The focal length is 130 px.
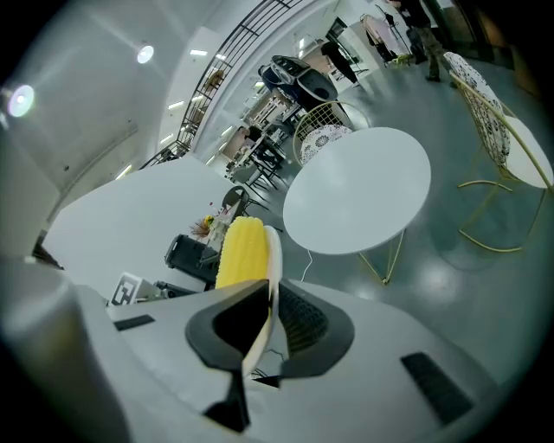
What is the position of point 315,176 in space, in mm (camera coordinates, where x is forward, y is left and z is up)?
(498, -155, 168)

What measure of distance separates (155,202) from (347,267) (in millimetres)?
3357

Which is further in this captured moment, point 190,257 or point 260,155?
point 260,155

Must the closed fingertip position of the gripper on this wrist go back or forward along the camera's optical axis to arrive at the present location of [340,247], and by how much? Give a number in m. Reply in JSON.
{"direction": "forward", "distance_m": 0.169}

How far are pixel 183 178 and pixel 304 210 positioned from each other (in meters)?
3.536

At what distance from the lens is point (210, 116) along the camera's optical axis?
370.1cm

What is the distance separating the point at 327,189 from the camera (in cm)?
41.6

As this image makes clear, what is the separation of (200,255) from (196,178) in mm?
2207

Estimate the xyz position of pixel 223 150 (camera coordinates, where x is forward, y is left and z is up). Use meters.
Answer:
(4.886, 2.202, 2.830)

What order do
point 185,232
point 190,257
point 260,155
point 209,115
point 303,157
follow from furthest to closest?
point 209,115 → point 260,155 → point 185,232 → point 190,257 → point 303,157

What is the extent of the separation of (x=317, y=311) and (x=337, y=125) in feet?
3.554

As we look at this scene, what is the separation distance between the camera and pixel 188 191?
108.09 inches

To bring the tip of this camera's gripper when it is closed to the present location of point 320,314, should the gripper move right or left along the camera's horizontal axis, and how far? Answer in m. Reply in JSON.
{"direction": "right", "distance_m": 0.032}

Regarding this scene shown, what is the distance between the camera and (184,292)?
167.0 cm

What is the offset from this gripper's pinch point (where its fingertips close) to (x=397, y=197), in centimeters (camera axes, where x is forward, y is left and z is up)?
(11.4, -26.6, 9.9)

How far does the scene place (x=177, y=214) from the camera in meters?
2.364

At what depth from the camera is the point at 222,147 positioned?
484.9 cm

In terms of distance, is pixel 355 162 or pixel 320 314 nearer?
pixel 320 314

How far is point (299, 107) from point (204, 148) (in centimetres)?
488.8

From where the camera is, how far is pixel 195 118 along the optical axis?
13.098 feet

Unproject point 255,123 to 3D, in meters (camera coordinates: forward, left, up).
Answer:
(4.132, 0.763, 3.490)

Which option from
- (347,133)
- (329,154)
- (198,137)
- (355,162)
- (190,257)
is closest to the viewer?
(355,162)

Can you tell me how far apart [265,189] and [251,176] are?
61.8cm

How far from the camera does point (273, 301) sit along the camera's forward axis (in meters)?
0.104

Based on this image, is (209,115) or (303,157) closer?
(303,157)

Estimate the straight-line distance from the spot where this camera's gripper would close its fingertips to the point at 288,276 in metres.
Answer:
1.178

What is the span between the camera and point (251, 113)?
157.67 inches
